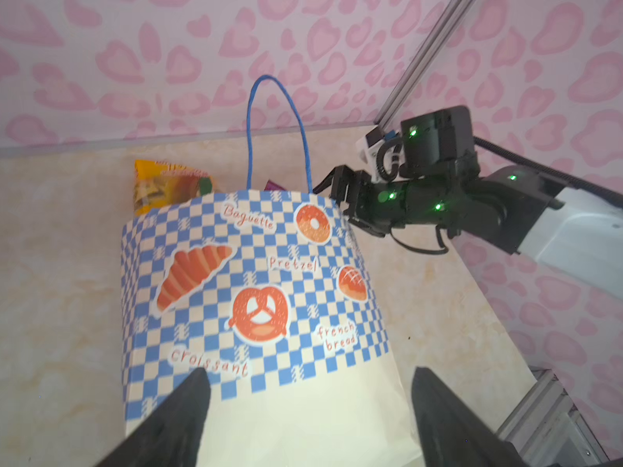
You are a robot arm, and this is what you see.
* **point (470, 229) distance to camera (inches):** 10.3
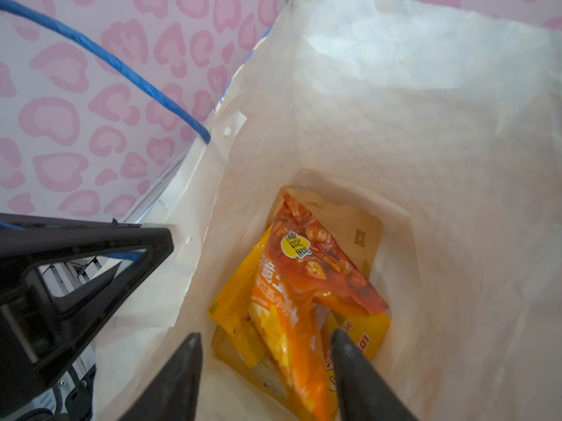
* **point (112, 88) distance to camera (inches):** 14.6
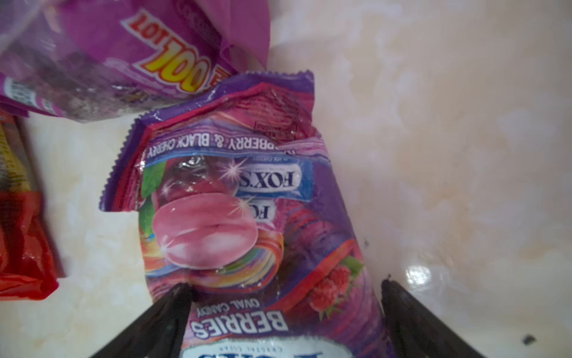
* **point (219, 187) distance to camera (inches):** 3.4
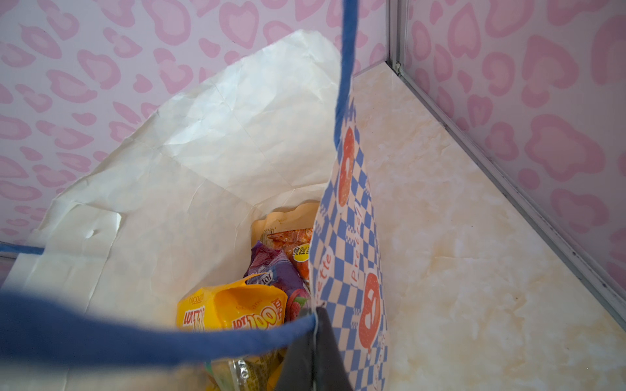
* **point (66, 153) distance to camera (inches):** 19.6
